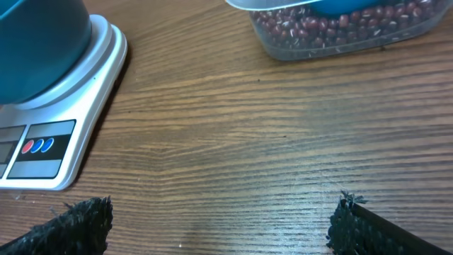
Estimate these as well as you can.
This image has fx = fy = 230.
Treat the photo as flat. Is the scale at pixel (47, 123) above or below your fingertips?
above

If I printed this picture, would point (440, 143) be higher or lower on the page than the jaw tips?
higher

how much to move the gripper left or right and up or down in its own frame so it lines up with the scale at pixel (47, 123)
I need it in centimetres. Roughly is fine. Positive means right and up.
(-18, -2)

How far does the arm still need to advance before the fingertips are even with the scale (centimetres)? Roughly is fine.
13

